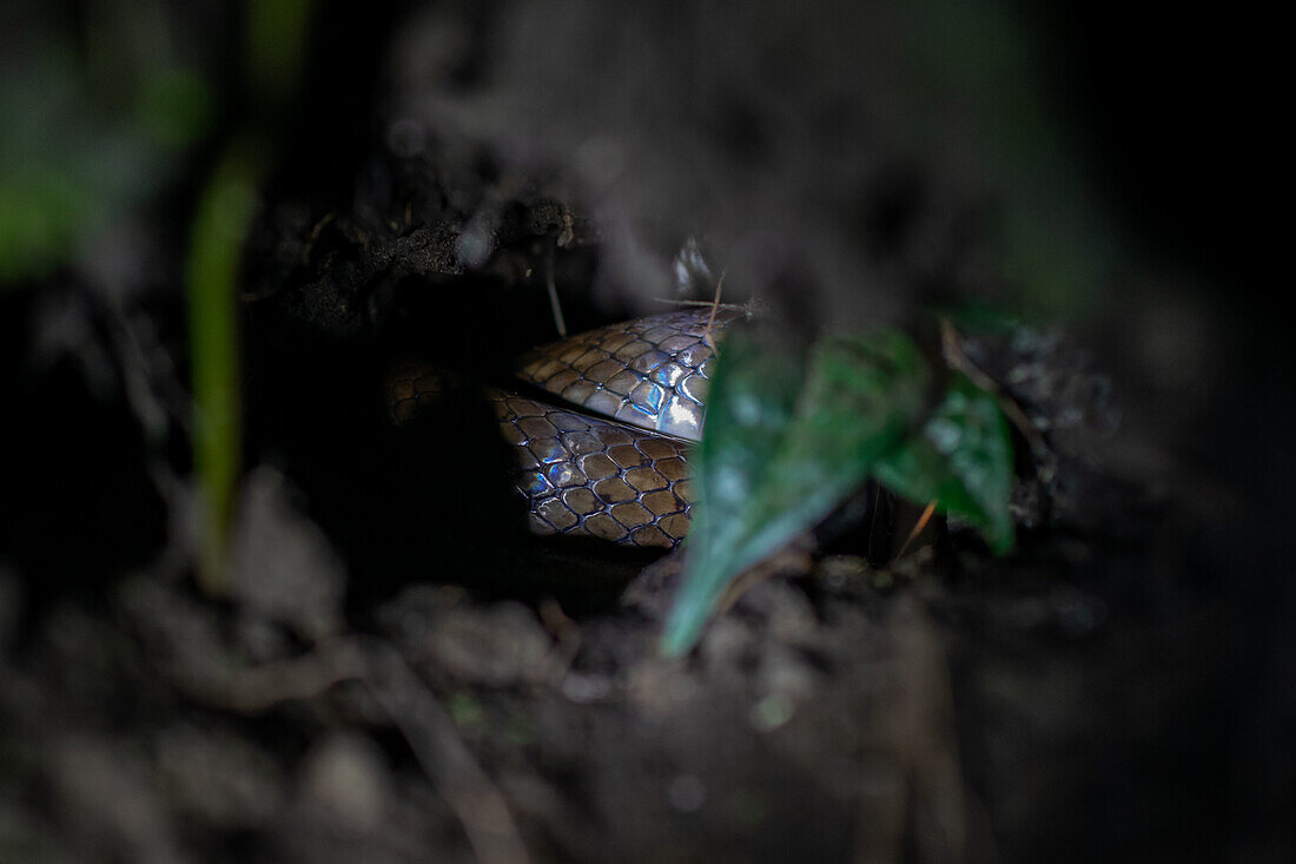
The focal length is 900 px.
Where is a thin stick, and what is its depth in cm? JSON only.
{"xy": [987, 386], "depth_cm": 21.4}
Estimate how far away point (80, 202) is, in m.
0.178
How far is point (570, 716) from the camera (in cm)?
18.4
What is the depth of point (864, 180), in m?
0.192
